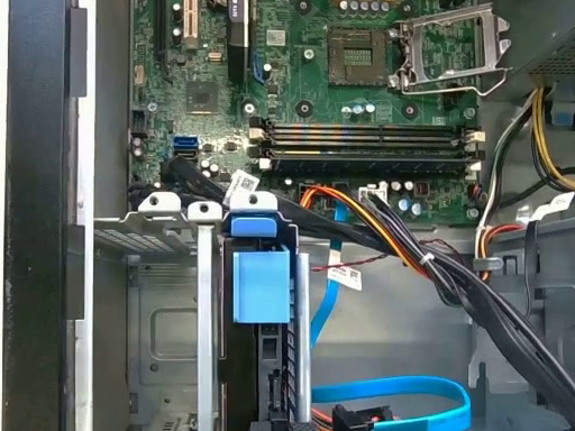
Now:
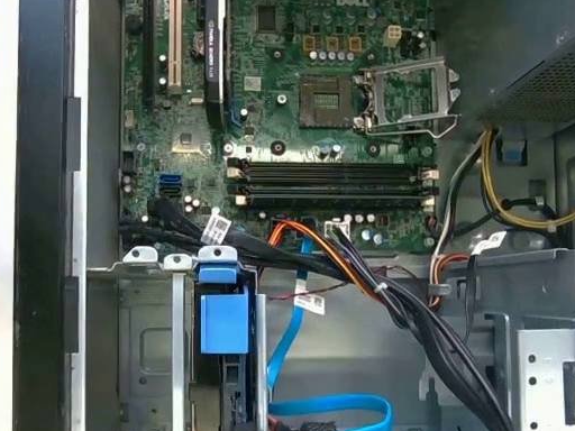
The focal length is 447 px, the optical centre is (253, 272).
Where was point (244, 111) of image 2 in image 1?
[267, 67]
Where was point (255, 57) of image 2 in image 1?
[279, 9]
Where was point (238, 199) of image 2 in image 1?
[262, 162]
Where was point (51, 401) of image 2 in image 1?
[50, 378]
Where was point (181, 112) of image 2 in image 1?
[197, 69]
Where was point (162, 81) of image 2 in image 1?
[176, 32]
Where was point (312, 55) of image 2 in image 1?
[343, 5]
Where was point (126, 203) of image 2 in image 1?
[136, 169]
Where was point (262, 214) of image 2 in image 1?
[287, 181]
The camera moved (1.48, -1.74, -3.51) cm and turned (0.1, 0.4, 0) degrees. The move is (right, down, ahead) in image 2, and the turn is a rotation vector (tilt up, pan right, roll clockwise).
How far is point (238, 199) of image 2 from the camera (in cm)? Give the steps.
Match in image 1: (262, 162)
Lens distortion: small
With the camera's turn undone = (262, 162) rotated by (-0.1, -0.4, 0) degrees = (259, 163)
Shift in y = 163 - 199 = -36 px
Pixels from centre = 163 - 272 = -109 px
Depth = (focal length * move down - pixels from centre * move ahead) / shift = (447 * (-1.74) - (-109) * (-3.51)) / (-36) = (-777.78 - 382.59) / (-36) = -1160.37 / (-36) = 32.2 cm
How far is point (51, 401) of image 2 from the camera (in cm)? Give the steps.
Match in image 1: (50, 378)
Lens distortion: small
With the camera's turn undone = (50, 378) rotated by (-0.1, -0.4, 0) degrees = (46, 379)
Shift in y = 379 - 401 = -22 px
Pixels from centre = 379 - 272 = 107 px
Depth = (focal length * move down - pixels from centre * move ahead) / shift = (447 * (-1.74) - 107 * (-3.51)) / (-22) = (-777.78 - (-375.57)) / (-22) = -402.21 / (-22) = 18.3 cm
